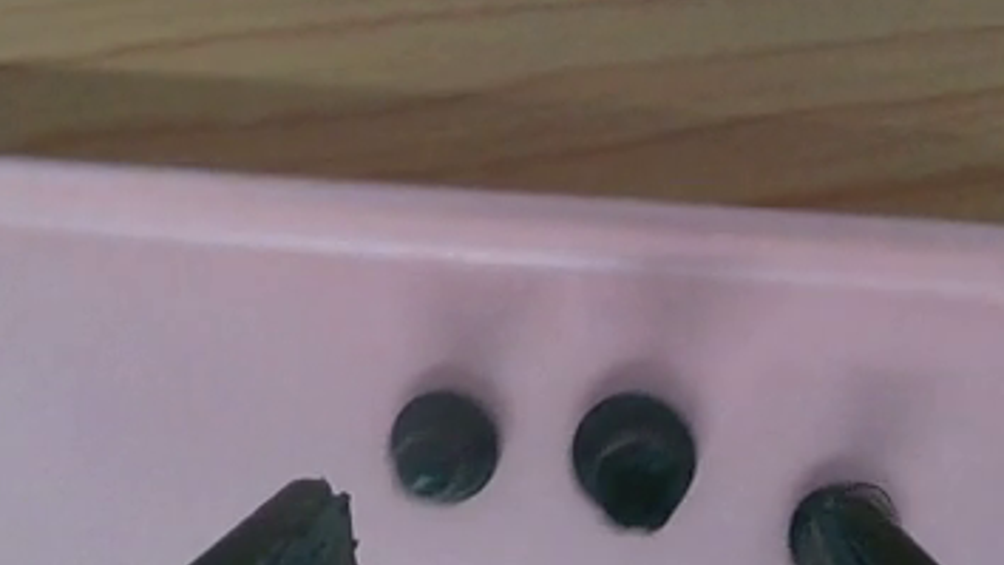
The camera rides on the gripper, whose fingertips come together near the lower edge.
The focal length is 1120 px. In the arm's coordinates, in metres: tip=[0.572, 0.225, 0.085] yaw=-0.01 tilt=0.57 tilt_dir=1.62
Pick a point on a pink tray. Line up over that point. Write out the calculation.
Pink tray: pixel (109, 353)
Where the gripper would land: (600, 484)
Error right in the image ≈ -0.072 m
Error up in the image ≈ 0.013 m
Image right, in the arm's axes = (cos(yaw), sin(yaw)) = (cos(-0.01), sin(-0.01)) = (1.000, -0.010)
Image up, in the arm's axes = (-sin(yaw), cos(yaw)) = (0.010, 1.000)
Move = error right · image right + error up · image up = -0.072 · (1.000, -0.010) + 0.013 · (0.010, 1.000) = (-0.072, 0.014) m
New position = tip + move = (0.572, 0.225) + (-0.072, 0.014) = (0.500, 0.239) m
Length of the move = √((-0.072)² + 0.014²) = 0.073 m
Lined up already (within 0.02 m)? 0.073 ≥ 0.02, so no
